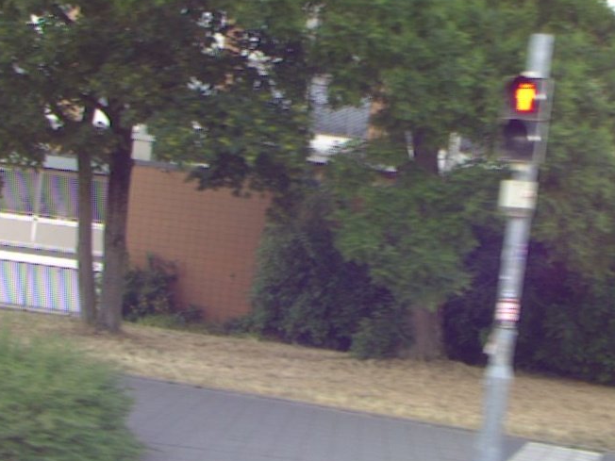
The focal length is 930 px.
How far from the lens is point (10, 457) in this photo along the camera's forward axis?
6.73 meters

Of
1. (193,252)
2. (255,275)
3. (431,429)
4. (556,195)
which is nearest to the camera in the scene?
(431,429)

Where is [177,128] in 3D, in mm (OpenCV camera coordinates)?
(-1719, -1291, 12832)

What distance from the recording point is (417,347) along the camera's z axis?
18459mm

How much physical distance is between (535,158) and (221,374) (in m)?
9.45

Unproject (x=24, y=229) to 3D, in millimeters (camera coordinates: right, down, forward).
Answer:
(-8781, 36, 29656)

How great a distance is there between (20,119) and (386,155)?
684 centimetres

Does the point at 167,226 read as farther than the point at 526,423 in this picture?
Yes

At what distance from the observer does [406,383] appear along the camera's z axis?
647 inches

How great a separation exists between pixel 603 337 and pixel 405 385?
21.5 ft

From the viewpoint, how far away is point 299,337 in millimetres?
25659

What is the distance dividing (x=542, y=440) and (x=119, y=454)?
6157mm

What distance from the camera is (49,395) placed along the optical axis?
272 inches

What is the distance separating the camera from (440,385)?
644 inches

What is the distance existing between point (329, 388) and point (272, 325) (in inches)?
457

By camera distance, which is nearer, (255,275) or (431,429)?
(431,429)

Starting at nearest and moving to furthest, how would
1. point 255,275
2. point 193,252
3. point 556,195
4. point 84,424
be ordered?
1. point 84,424
2. point 556,195
3. point 255,275
4. point 193,252

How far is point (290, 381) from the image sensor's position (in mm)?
14800

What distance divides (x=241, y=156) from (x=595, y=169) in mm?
4822

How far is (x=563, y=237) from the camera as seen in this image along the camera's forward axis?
13.5m

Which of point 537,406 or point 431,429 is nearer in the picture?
point 431,429

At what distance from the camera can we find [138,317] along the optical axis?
26819mm

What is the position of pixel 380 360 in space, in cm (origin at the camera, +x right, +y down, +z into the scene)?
(147, 247, 1825)
